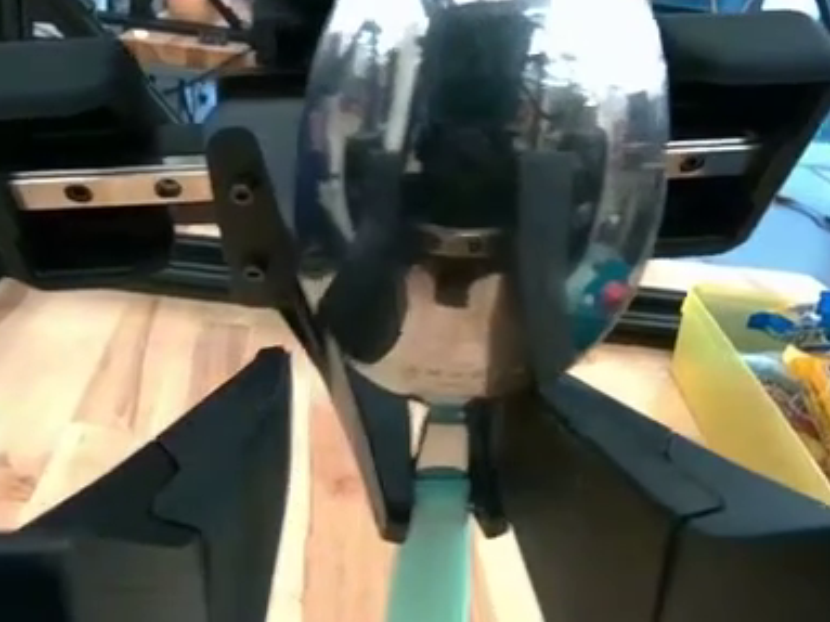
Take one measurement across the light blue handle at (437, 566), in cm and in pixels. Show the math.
True size: about 1.1 cm
Opposite edges: (398, 564), (469, 568)
Apparent size = sqrt((469 - 398)^2 + (568 - 564)^2) = 71 px
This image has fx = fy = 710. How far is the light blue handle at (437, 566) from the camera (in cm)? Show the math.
Distance = focal length * true size / apparent size = 710 * 1.1 / 71 = 11.0 cm
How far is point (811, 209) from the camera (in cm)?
364.1
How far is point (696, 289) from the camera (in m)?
0.521
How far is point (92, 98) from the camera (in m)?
0.135
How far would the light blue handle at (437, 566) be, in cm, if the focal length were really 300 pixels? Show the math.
Distance = focal length * true size / apparent size = 300 * 1.1 / 71 = 4.6 cm
